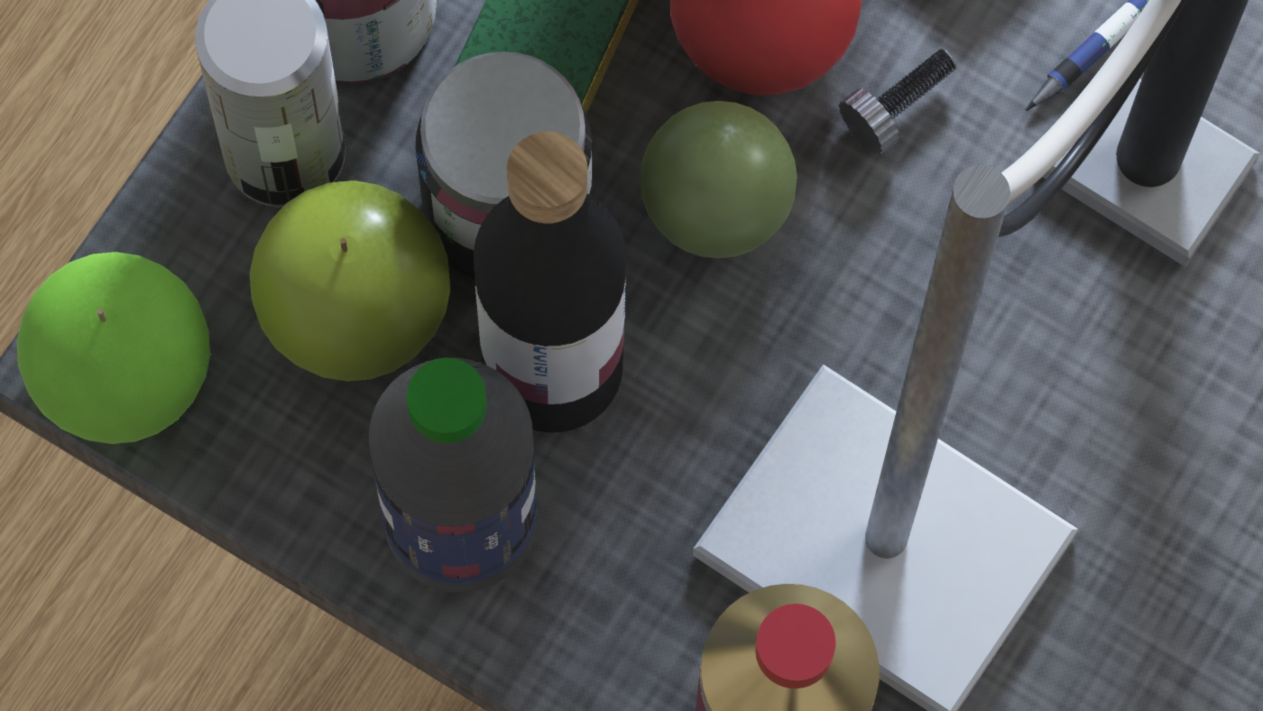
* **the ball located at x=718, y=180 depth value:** 1.58 metres
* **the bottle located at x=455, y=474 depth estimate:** 1.46 metres
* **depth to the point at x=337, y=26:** 1.59 metres
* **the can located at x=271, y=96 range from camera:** 1.52 metres
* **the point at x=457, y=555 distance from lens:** 1.53 metres
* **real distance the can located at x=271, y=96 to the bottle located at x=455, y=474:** 0.18 metres
